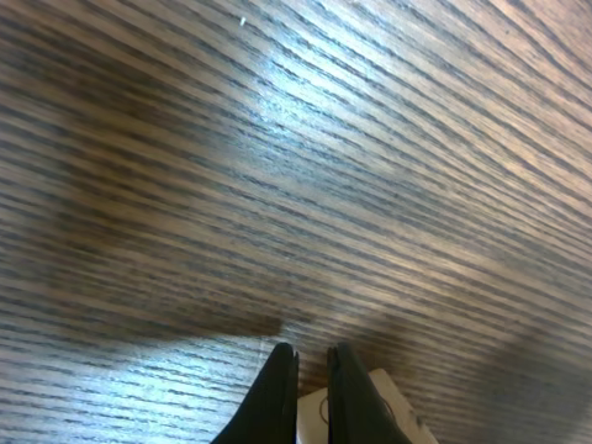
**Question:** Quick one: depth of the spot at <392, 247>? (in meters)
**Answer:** 0.109 meters

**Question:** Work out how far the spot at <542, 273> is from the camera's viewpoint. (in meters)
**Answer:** 0.125 meters

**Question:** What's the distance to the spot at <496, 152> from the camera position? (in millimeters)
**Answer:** 109 millimeters

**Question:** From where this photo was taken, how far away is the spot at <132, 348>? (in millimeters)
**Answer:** 98 millimeters

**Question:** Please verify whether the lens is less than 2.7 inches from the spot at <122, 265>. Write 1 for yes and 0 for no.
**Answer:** 0

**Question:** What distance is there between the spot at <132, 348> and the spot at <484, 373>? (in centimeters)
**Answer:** 10.8 centimeters

